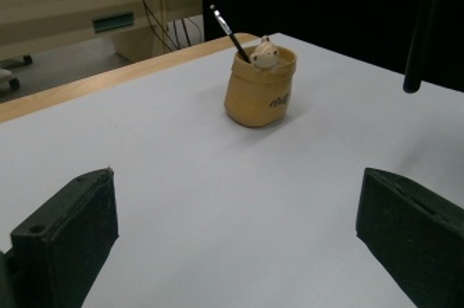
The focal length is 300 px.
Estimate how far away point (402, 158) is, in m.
0.337
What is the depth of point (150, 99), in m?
0.427
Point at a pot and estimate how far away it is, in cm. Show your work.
Position in the image: (259, 95)
Endpoints: (230, 79), (291, 92)
Size in pixels = √((291 - 230)² + (92 - 79)²) = 62 px
Real size ≈ 7.7 cm
Distance = focal length · real size / size in pixels = 300 · 7.7 / 62 = 37.3 cm
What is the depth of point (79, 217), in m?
0.074
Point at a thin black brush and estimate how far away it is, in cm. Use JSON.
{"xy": [227, 28], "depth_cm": 35.0}
